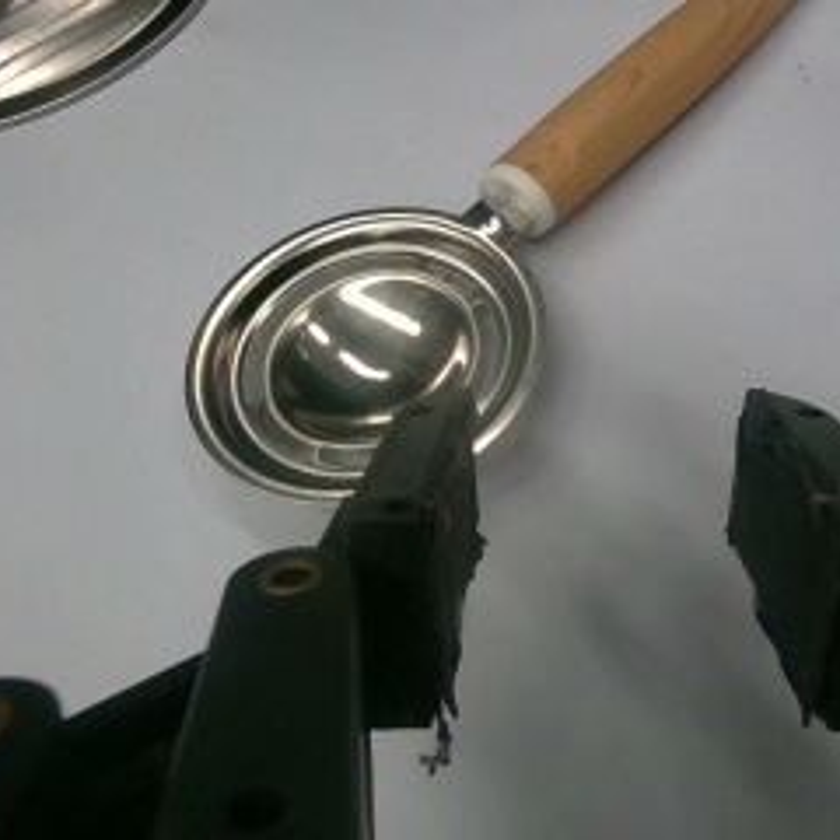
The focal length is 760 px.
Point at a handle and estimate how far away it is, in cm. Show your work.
Pixel: (659, 78)
Endpoints: (606, 66), (663, 128)
Size in the image = sqrt((663 - 606)**2 + (128 - 66)**2) = 84 px
Actual size ~ 2.0 cm
Depth = focal length * actual size / size in the image = 760 * 2.0 / 84 = 18.1 cm
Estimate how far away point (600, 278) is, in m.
0.173
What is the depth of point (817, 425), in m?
0.089
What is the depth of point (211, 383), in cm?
15.5
